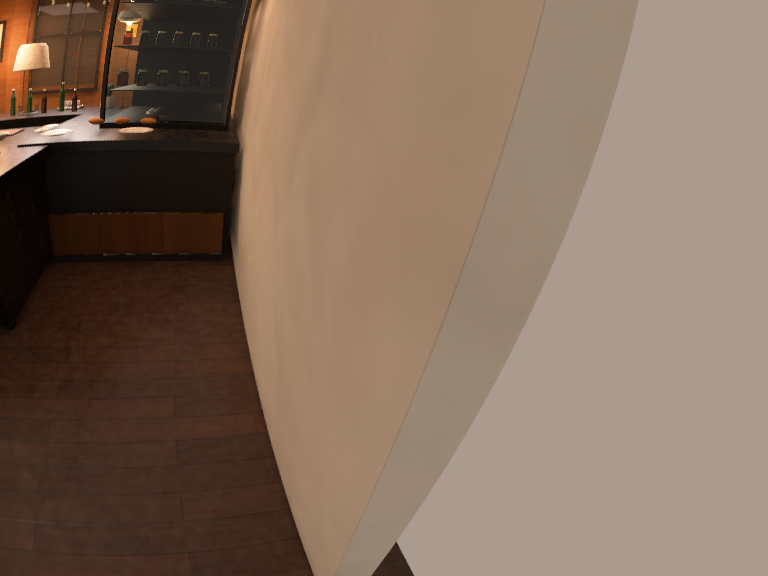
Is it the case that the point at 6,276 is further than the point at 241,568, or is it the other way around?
the point at 6,276

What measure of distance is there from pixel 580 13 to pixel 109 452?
74.26 inches

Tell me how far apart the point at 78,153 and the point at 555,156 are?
111.36 inches

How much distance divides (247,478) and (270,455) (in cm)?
15.6

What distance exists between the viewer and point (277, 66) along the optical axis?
1414 mm

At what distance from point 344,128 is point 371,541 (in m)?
0.910

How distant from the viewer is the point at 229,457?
139.7cm

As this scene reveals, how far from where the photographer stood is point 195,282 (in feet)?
7.954

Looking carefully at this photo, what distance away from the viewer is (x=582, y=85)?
1.067 ft

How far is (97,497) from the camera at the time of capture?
101.1 cm

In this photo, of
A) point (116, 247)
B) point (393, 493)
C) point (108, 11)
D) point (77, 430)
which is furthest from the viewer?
point (108, 11)

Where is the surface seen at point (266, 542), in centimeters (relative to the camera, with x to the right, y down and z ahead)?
(-42.5, 92.0, 112.2)

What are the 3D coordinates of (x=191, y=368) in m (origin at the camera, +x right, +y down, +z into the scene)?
(-0.989, 0.414, 1.761)

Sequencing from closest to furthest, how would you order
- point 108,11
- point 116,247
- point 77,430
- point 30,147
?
point 77,430 < point 30,147 < point 116,247 < point 108,11

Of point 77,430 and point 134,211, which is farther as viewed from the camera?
point 134,211

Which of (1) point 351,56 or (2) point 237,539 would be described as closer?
(1) point 351,56

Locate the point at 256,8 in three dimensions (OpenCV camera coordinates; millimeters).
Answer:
(-1237, -2711, 2865)

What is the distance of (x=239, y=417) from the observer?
159.6cm

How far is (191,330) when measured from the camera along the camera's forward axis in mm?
2005

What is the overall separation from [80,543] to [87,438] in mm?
497

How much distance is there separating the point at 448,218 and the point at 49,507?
168.0 cm

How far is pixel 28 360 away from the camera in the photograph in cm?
137.5

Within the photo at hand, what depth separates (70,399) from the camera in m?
1.319
